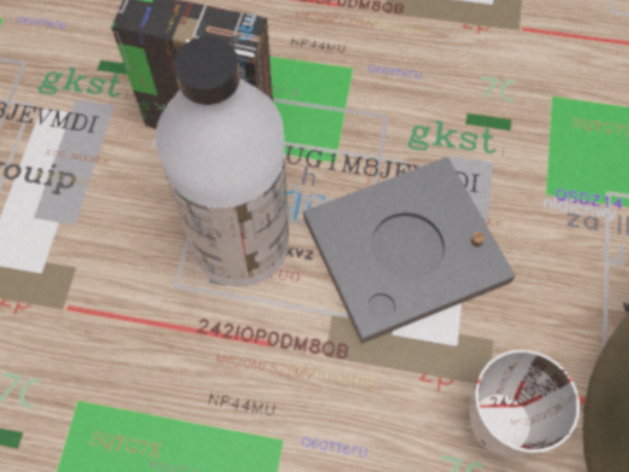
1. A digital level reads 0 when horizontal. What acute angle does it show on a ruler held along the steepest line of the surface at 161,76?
90 degrees
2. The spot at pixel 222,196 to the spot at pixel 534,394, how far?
22.8 cm
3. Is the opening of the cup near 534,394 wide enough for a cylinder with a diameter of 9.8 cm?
no
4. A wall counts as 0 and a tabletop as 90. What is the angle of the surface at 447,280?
90 degrees
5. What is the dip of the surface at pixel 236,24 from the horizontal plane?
0 degrees
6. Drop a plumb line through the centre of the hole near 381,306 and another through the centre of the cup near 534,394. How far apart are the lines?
10.2 cm
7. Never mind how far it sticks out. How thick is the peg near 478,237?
0.8 cm
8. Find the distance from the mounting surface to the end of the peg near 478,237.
0.8 cm
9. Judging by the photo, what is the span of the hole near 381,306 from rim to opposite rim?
1.8 cm
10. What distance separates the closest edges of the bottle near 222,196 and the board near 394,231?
1.3 cm
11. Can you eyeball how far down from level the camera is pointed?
66 degrees
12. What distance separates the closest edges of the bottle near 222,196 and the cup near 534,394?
14.7 cm
